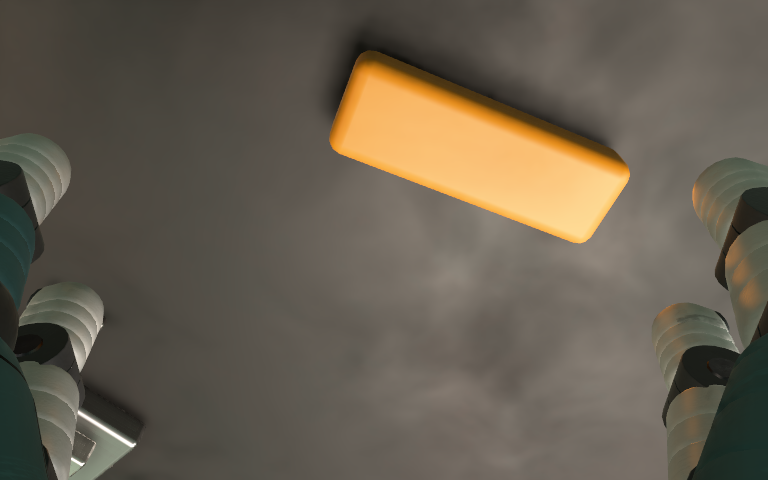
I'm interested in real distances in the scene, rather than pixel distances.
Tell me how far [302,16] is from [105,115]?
0.252 ft

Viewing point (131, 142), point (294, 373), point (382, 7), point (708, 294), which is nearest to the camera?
point (382, 7)

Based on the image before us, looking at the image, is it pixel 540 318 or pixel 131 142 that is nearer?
pixel 131 142

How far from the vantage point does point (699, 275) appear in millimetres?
229

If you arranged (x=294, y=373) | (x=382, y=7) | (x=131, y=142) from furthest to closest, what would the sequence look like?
(x=294, y=373) → (x=131, y=142) → (x=382, y=7)

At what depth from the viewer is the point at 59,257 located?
0.232 meters

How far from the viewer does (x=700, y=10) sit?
18.1 centimetres

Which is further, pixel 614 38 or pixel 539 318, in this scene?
pixel 539 318

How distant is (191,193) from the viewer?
0.217 metres

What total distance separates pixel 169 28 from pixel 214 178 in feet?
0.171

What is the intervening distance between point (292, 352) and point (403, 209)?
83 millimetres

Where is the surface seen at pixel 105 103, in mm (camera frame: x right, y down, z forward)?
(-94, -46, 201)

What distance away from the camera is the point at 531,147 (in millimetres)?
183

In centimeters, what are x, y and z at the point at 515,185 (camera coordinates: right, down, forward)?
(4.2, -1.7, 19.0)

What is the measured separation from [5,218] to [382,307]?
16.0cm

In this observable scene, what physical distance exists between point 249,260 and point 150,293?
0.148 ft

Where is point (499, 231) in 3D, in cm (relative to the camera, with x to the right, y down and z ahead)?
(4.3, -0.3, 22.1)

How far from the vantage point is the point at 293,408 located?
0.270m

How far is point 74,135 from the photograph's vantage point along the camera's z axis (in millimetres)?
207

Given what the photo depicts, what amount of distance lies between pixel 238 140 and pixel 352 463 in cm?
16.8

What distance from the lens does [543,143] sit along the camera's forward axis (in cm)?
18.3

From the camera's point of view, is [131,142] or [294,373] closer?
[131,142]

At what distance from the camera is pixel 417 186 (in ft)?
0.698
